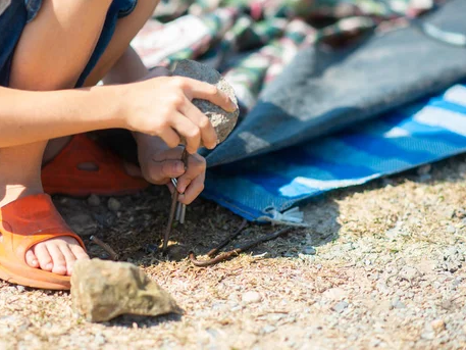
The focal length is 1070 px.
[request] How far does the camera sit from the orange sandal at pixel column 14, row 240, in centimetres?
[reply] 119.3
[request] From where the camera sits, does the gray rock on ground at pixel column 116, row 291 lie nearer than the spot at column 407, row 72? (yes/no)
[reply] Yes.
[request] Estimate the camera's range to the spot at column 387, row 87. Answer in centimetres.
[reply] 156.5
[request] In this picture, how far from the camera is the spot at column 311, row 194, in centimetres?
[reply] 136.0
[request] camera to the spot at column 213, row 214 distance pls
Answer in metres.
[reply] 1.355
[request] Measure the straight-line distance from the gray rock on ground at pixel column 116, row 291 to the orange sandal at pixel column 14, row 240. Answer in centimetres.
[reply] 15.9
